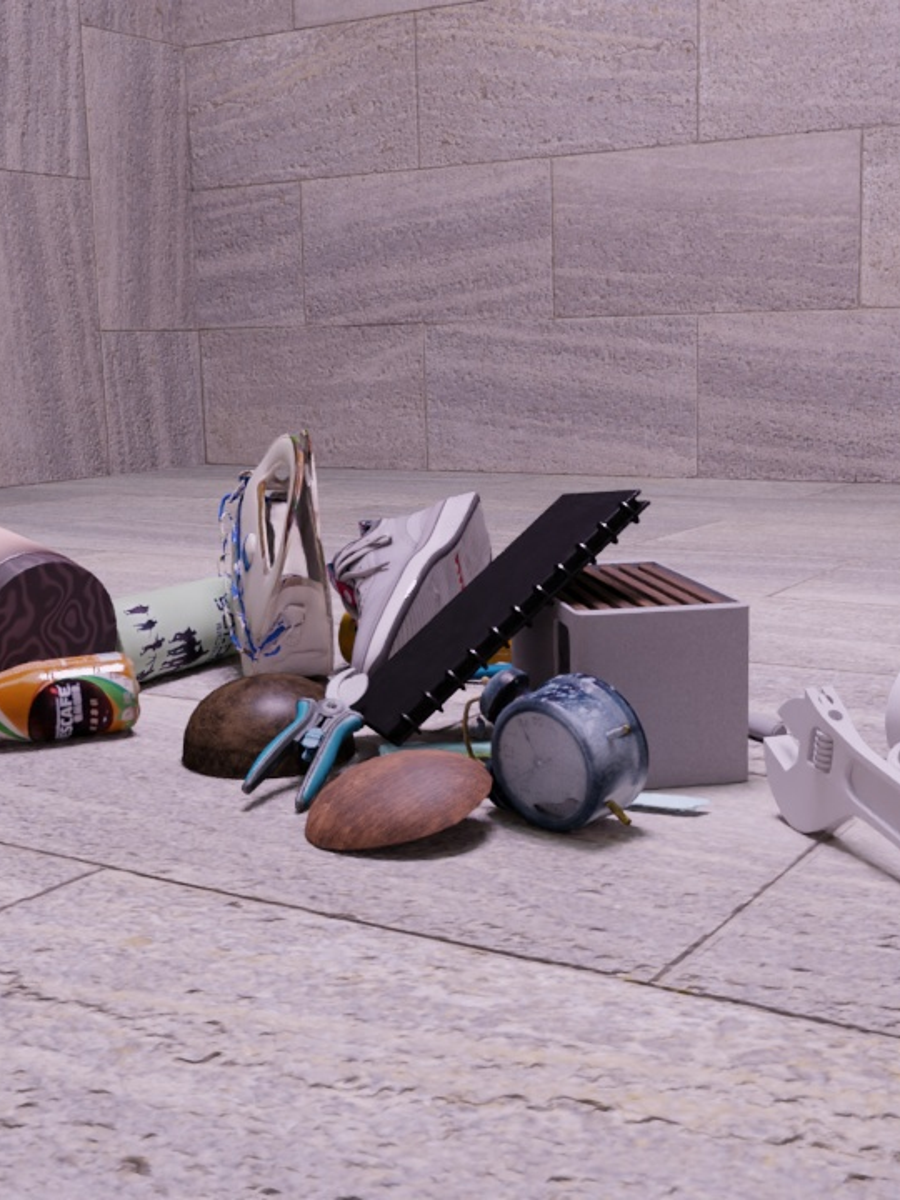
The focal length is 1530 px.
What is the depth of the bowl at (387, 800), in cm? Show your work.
Opposite edges: (304, 830), (491, 776)
Real size: about 11.4 cm
Apparent size = sqrt((491 - 304)^2 + (830 - 776)^2) = 195 px
Depth = focal length * real size / apparent size = 1530 * 11.4 / 195 = 89.4 cm
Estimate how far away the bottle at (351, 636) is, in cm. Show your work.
Opposite edges: (337, 632), (510, 663)
Real size: about 15.4 cm
Apparent size = sqrt((510 - 337)^2 + (663 - 632)^2) = 176 px
Depth = focal length * real size / apparent size = 1530 * 15.4 / 176 = 133.9 cm
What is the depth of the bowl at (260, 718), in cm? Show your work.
Opposite edges: (181, 762), (305, 762)
Real size: about 8.6 cm
Apparent size = 305 - 181 = 124 px
Depth = focal length * real size / apparent size = 1530 * 8.6 / 124 = 106.1 cm
